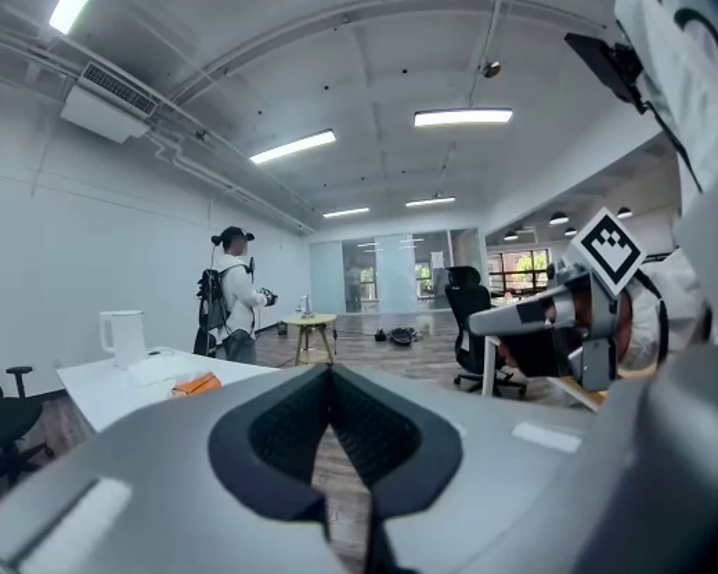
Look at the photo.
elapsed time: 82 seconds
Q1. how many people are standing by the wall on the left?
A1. there's one person standing there.

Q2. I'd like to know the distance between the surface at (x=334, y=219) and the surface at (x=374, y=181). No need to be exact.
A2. around 5 ft

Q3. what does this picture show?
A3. it shows a gripper's view of a large white room with tables, office chairs and a person wearing a backpack.

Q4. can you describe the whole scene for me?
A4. it's a wide view of a bright, open office-like room with white walls, a wooden floor and long ceiling lights. a person wearing a backpack and a dark cap stands on the left near a small round table, and there's a white table with a white pitcher-like object and something orange on it. a dark gripper is at the bottom, and a gloved hand or device with a black and white square marker is on the right.

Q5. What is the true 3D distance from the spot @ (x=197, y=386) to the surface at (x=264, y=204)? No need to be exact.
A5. around 12 ft

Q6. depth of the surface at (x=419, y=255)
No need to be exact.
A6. around 17 ft

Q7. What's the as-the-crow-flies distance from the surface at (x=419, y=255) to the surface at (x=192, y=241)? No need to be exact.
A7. around 16 ft

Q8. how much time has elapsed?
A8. 82 seconds have elapsed.

